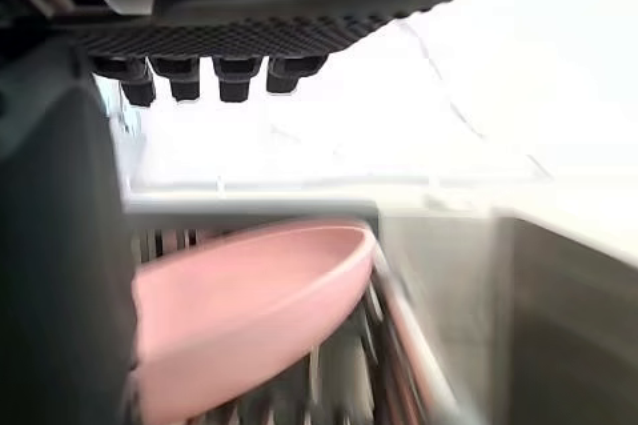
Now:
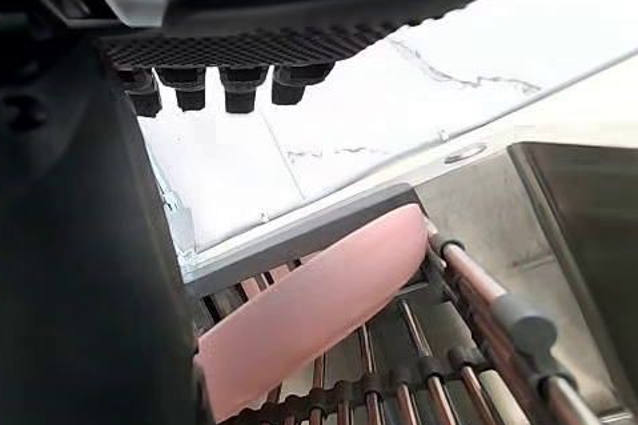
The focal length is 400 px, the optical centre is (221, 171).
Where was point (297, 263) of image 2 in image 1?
[228, 240]
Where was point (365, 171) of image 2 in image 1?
[340, 180]
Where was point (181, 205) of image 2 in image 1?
[144, 135]
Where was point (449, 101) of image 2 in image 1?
[453, 148]
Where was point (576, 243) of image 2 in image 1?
[516, 341]
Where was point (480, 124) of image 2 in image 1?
[471, 184]
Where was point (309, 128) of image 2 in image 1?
[305, 114]
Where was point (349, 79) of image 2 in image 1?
[367, 81]
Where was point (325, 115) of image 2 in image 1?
[327, 107]
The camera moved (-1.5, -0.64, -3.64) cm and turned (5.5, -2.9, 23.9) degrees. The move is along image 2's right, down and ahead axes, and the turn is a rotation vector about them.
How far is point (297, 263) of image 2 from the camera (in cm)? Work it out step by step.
Match in image 1: (228, 240)
Lens distortion: small
Without the rotation = (228, 240) rotated by (-5.5, 2.9, -23.9) degrees = (284, 266)
Disparity in x = 284 - 297 = -13 px
Pixels from centre = 284 - 221 = 63 px
Depth = (focal length * move right - pixels from centre * move ahead) / disparity = (400 * (-1.5) - 63 * (-3.64)) / (-13) = (-600 - (-229.32)) / (-13) = -370.68 / (-13) = 28.5 cm
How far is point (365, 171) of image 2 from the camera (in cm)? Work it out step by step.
Match in image 1: (340, 180)
Lens distortion: small
Without the rotation = (340, 180) rotated by (-5.5, 2.9, -23.9) degrees = (363, 164)
Disparity in y = 164 - 171 = -7 px, too small to triangulate
Estimated depth: about 43.3 cm
